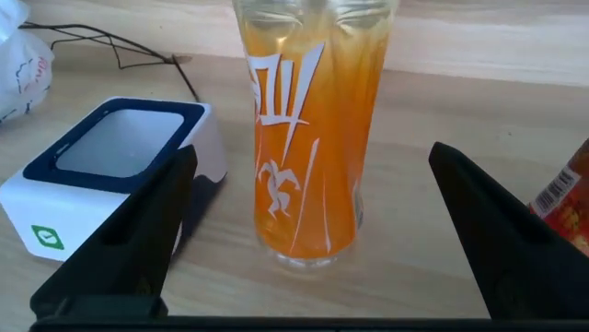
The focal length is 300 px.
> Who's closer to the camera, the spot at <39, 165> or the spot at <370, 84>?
the spot at <370, 84>
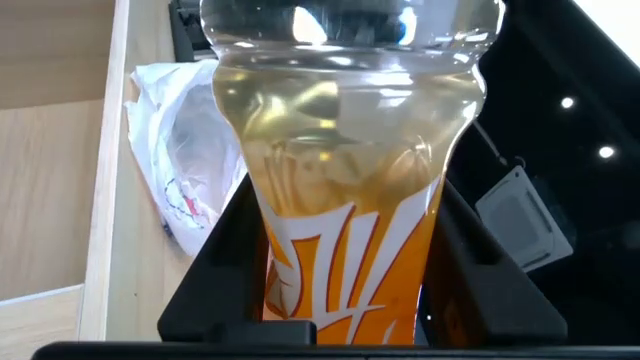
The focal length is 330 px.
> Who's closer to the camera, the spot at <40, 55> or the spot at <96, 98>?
the spot at <40, 55>
